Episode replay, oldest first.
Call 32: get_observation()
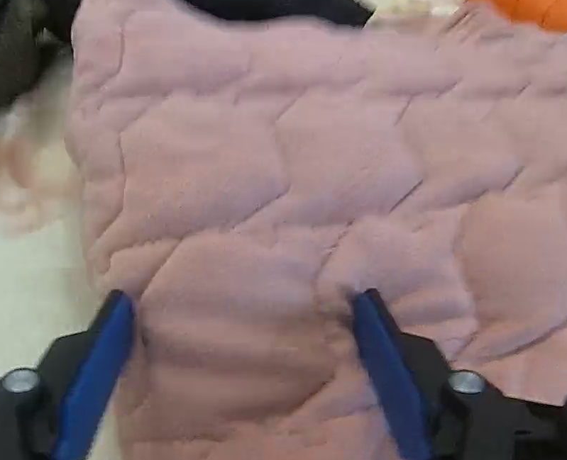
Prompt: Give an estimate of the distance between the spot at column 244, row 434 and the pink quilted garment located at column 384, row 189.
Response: around 9.7 centimeters

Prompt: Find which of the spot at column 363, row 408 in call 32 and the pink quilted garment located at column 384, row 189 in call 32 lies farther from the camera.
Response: the pink quilted garment located at column 384, row 189 in call 32

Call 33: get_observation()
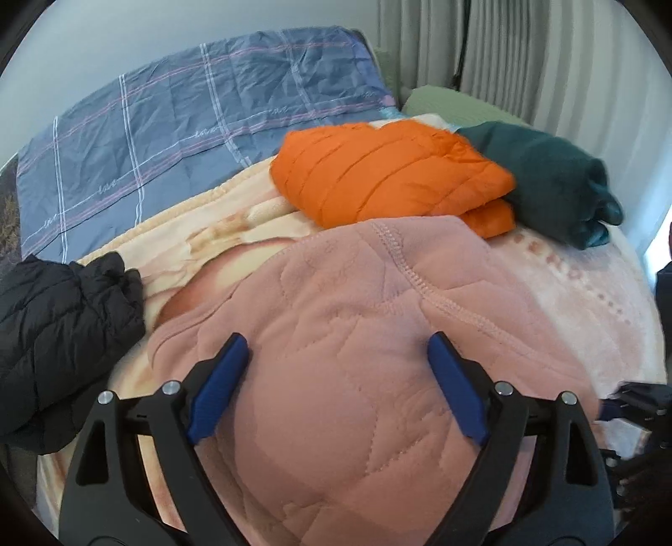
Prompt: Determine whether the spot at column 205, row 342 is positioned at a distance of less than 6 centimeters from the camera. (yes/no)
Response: no

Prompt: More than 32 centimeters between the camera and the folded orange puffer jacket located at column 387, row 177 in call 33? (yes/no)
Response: no

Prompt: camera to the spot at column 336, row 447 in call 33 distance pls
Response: around 8.2 centimeters

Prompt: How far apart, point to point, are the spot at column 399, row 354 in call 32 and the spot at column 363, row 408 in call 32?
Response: around 3.6 centimeters

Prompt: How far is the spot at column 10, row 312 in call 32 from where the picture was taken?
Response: around 16.7 centimeters

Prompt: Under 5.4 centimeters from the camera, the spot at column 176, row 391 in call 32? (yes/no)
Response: no

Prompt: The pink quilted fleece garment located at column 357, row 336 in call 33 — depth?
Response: around 11.5 centimeters

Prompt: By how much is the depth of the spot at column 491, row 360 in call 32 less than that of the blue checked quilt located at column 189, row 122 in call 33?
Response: 48.7 centimeters

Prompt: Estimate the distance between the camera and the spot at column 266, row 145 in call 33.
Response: around 68.7 centimeters

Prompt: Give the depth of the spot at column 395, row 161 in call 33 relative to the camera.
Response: around 26.2 centimeters

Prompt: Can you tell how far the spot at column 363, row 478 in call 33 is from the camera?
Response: around 7.3 centimeters

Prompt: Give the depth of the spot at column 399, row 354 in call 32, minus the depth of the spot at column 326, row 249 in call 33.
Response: -5.1 centimeters

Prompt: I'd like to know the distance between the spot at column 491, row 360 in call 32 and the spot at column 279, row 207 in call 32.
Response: around 9.3 centimeters

